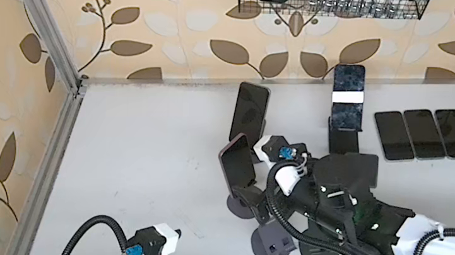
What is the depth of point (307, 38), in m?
1.163
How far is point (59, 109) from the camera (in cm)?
124.1
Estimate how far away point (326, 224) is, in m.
0.668
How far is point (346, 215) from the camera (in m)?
0.624
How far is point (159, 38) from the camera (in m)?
1.163
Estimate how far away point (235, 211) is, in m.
0.988
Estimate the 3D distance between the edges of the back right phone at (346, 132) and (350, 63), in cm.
15.4
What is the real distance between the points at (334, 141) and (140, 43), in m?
0.544
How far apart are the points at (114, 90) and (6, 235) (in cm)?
43.4
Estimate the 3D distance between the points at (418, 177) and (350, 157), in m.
0.219
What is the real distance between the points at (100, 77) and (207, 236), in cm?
58.5
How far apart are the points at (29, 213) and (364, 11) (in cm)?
84.6
